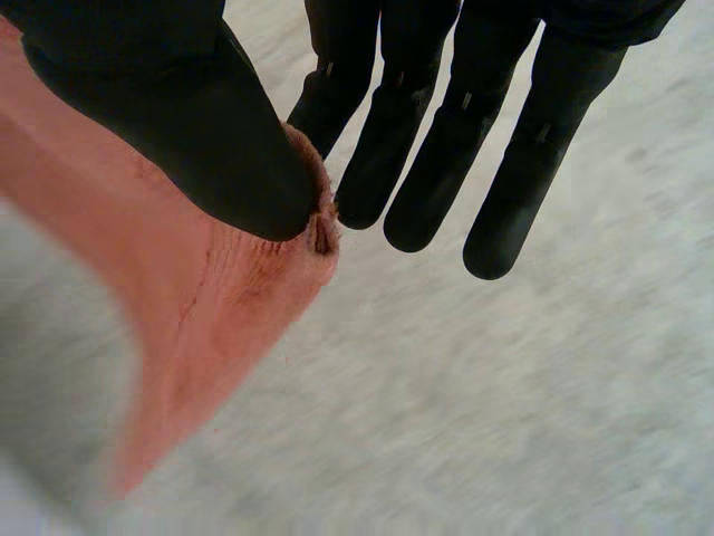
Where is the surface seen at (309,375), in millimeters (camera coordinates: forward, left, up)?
(546, 54, -138)

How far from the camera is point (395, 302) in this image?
1.834ft

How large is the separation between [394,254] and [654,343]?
1.135 ft

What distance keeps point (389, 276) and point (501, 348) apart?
0.545 feet

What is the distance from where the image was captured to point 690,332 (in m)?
0.549

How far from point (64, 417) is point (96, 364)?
0.071 metres

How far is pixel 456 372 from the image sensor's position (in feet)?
1.795

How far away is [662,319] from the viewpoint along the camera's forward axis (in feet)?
1.809

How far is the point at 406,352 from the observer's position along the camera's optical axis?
0.551m

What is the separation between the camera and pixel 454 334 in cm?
55.2

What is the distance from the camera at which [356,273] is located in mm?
563

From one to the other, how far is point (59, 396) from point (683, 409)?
77.1 centimetres

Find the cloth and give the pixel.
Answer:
[213,303]

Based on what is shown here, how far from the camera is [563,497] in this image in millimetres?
530

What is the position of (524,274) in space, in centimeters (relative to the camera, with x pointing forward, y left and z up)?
(55.9, -21.9, -1.2)
